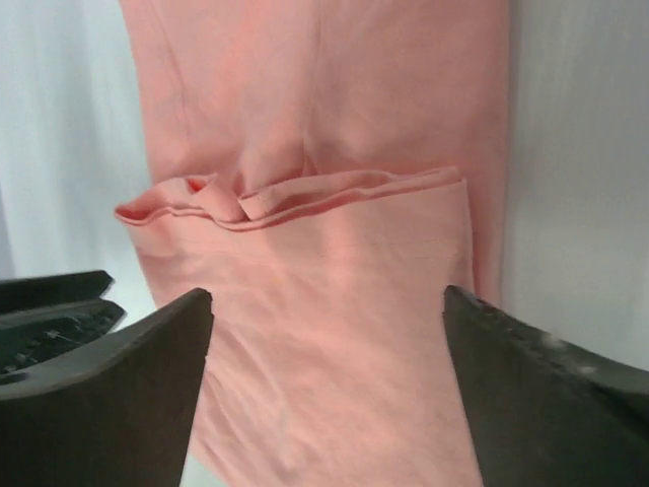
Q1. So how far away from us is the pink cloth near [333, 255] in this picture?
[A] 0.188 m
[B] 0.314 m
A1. [A]

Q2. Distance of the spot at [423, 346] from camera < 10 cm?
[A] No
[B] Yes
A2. [A]

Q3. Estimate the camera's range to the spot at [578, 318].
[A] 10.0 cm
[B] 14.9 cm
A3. [B]

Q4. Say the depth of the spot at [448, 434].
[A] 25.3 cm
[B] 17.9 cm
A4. [B]

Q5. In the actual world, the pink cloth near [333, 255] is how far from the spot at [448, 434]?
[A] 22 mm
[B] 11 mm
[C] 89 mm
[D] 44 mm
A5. [C]

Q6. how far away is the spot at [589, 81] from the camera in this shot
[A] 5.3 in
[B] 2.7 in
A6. [A]

